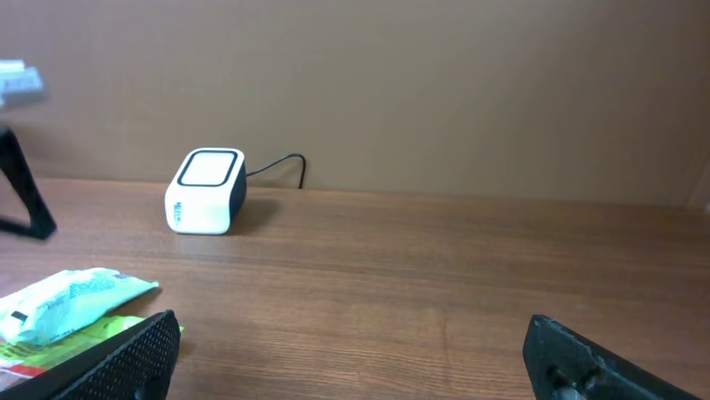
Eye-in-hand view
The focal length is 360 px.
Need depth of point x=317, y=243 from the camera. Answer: Roughly 47.9 cm
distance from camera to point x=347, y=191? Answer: Roughly 63.2 cm
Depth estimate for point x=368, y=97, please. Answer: Roughly 56.7 cm
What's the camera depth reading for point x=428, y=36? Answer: Roughly 52.3 cm
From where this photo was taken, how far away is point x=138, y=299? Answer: Roughly 37.4 cm
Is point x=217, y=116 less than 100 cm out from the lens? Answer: Yes
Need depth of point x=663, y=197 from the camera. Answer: Roughly 60.1 cm
